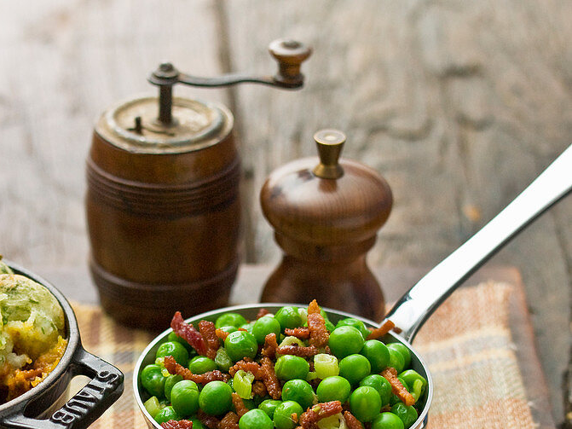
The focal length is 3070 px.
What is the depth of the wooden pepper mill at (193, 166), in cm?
108.4
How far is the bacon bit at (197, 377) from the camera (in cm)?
100.0
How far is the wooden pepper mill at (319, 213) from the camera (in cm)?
107.0
